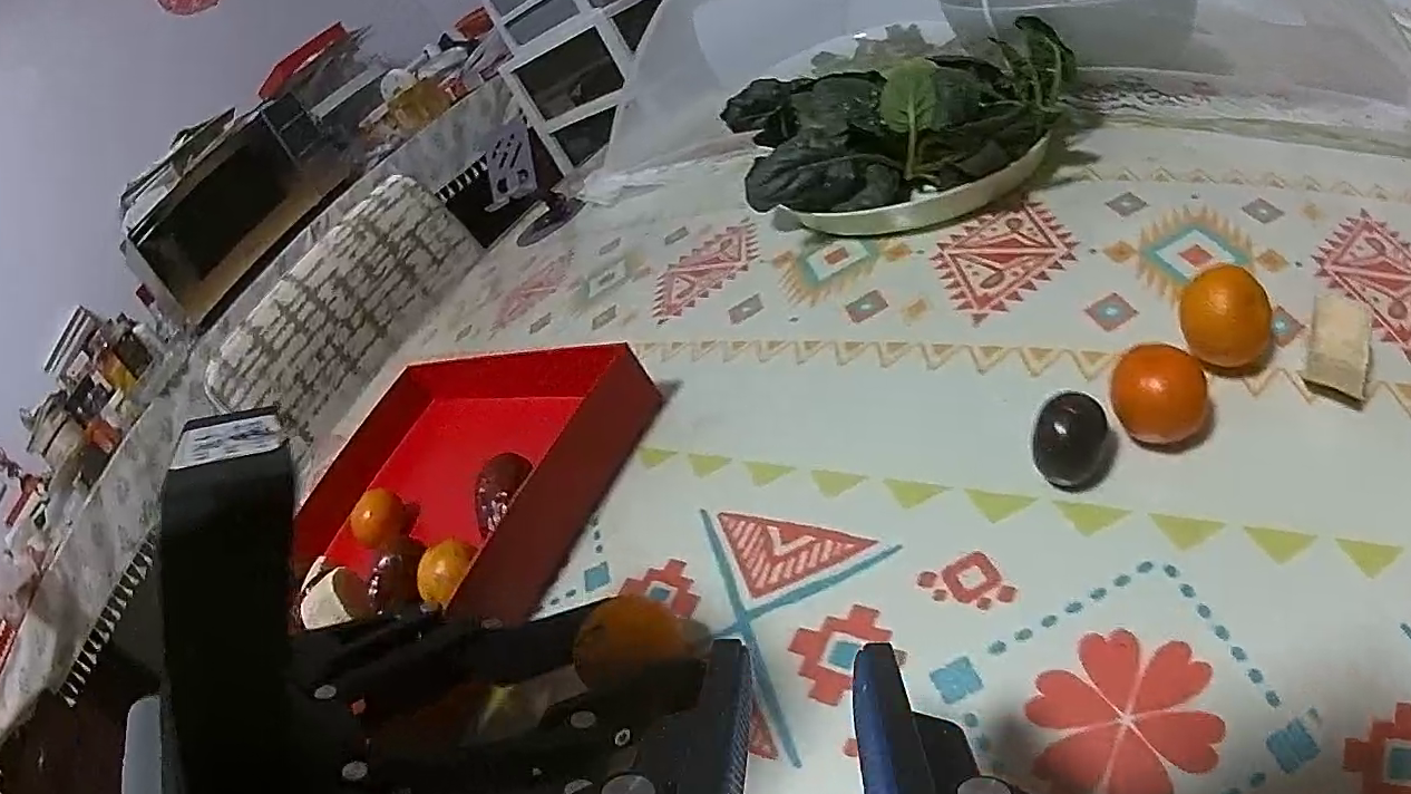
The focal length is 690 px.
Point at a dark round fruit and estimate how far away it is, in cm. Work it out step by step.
Position in the image: (1072, 445)
Endpoints: (1071, 391), (1071, 490)
Apparent size = 490 − 391 = 99 px
True size ≈ 3.0 cm
Distance from the camera = focal length × true size ÷ apparent size = 690 × 3.0 ÷ 99 = 20.9 cm
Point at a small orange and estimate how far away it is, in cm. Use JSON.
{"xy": [1159, 385], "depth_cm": 18.4}
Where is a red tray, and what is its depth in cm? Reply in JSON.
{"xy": [459, 420], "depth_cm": 39.9}
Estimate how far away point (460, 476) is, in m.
0.354
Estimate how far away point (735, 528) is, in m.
0.251
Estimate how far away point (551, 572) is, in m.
0.271
